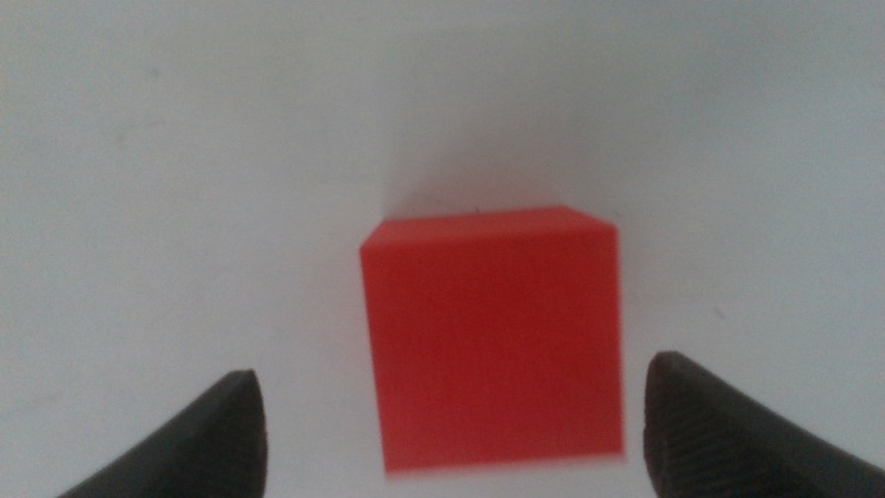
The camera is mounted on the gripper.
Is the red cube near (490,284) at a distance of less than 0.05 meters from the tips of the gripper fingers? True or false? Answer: True
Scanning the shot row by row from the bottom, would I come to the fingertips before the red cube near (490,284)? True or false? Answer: True
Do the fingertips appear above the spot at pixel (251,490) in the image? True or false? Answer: True
